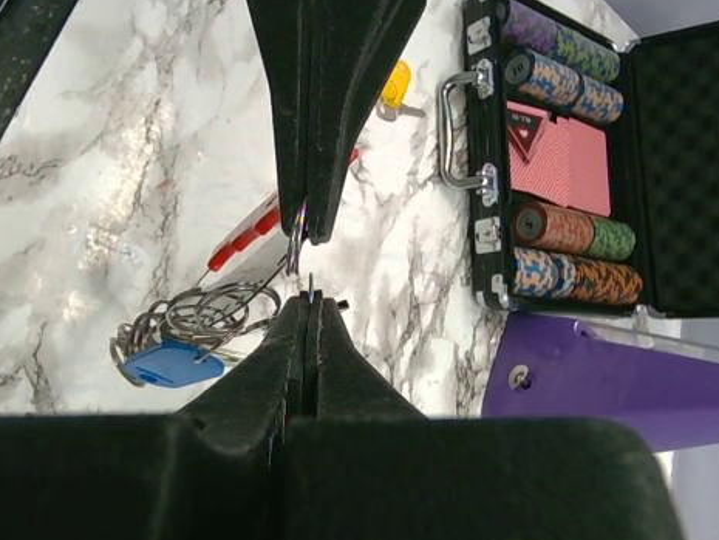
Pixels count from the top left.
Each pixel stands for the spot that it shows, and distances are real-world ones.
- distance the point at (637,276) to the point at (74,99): 52cm.
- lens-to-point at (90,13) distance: 35cm.
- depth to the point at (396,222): 48cm.
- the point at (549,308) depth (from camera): 53cm.
